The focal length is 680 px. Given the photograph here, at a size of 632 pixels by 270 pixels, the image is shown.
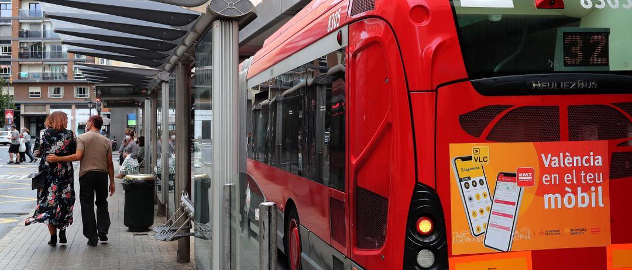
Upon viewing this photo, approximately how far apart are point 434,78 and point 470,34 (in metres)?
0.42

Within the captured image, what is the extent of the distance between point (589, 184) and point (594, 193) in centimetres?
6

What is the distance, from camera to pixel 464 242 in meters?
4.20

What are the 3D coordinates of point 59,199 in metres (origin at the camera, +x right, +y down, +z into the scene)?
(-3.42, 0.86, 9.19)

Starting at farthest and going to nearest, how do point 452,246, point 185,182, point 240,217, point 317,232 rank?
point 185,182 → point 317,232 → point 240,217 → point 452,246

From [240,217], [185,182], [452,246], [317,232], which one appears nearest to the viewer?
[452,246]

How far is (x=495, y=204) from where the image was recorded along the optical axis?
4255mm

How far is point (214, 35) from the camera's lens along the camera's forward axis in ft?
17.9

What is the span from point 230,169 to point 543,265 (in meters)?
2.46

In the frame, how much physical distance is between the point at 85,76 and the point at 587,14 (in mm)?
11436

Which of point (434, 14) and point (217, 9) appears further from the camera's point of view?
point (217, 9)

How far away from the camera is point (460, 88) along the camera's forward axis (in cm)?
422

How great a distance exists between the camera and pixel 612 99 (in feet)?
14.5

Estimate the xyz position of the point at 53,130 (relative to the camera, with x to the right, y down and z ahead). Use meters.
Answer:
(-3.48, -0.07, 9.12)

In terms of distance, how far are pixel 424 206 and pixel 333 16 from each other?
1.87 metres

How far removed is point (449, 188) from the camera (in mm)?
4179

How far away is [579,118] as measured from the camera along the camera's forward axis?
438 cm

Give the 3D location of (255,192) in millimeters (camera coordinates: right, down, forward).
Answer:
(-451, 429, 5098)

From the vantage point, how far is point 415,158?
415 cm

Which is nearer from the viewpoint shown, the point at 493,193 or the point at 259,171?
the point at 493,193

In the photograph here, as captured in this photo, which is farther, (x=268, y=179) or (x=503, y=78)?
(x=268, y=179)

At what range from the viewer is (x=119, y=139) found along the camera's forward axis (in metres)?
32.1

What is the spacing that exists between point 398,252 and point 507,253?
2.24 ft
